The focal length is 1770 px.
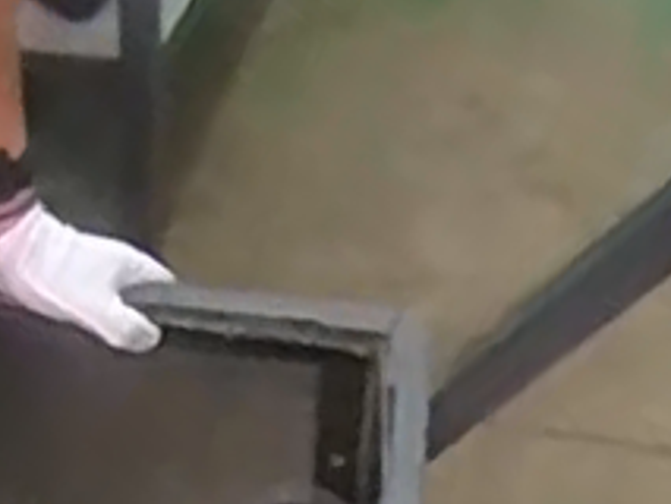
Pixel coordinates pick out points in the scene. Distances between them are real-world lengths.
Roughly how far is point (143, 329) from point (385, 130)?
140.5 cm

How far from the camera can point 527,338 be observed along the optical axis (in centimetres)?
110.7

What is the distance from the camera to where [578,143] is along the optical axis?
256.0 centimetres

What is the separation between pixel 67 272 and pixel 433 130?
1.442 metres

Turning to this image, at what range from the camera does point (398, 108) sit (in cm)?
252.2

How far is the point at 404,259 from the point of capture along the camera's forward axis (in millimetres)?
2443

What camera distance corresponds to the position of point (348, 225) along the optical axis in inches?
95.63

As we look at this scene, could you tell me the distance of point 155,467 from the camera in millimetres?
1507

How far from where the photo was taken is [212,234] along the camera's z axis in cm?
235.6

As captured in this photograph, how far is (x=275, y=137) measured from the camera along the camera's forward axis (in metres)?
2.421

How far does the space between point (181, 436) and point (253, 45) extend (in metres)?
1.037

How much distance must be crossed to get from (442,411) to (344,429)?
10.5cm

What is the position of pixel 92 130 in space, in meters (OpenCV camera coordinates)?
(-0.255, -0.128, 1.853)

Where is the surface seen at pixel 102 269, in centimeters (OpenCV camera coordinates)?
(-15.0, 1.2, 114.0)

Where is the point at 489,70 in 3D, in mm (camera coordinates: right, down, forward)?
(219, -260, 2579)

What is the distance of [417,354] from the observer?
1.109m
